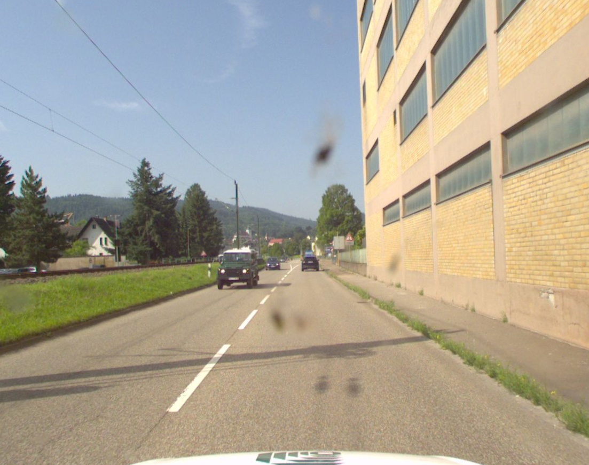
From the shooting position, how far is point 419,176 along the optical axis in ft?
58.6

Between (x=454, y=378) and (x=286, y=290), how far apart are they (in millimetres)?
17508

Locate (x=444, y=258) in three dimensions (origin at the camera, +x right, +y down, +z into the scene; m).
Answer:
(4.33, 0.77, 14.97)

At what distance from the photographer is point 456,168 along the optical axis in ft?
46.2

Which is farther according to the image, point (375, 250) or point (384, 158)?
point (375, 250)

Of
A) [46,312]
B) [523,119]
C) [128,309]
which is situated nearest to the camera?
[523,119]

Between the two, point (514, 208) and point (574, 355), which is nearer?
point (574, 355)

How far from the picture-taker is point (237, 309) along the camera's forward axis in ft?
49.4

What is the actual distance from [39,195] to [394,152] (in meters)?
39.7

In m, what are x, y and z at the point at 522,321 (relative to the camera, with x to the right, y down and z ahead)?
(4.25, 1.65, 9.63)

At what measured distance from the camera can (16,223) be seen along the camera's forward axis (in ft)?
156

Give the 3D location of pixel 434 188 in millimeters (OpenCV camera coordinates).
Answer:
(4275, -1317, 15930)

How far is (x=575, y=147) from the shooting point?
7644 mm

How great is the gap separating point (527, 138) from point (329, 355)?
17.9ft

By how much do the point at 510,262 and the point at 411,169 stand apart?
9359 mm

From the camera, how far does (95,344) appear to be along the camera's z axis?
9.37 metres

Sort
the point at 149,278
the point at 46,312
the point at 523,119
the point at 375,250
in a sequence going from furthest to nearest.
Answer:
the point at 375,250
the point at 149,278
the point at 46,312
the point at 523,119

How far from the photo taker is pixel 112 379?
6.56 meters

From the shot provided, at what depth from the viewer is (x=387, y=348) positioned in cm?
841

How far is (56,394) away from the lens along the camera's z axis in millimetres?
5879

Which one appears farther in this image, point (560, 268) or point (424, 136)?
point (424, 136)

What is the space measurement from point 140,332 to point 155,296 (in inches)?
304

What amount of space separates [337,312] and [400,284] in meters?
8.58
